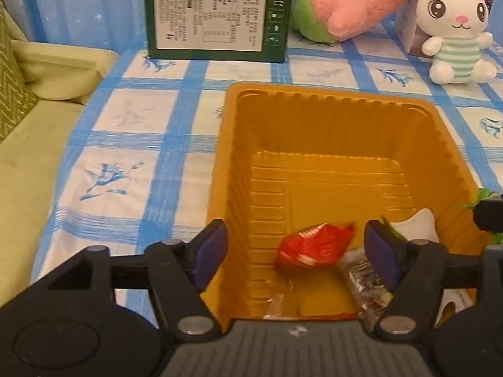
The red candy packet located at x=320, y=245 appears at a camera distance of 24.3 cm.
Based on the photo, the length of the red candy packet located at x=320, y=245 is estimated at 5.2 cm.
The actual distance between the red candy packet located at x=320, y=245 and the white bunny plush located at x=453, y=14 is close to 40.0 cm.
